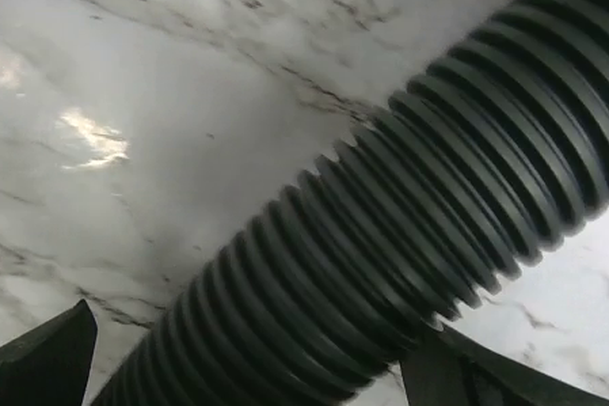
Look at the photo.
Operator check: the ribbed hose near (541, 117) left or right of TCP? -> Easy: right.
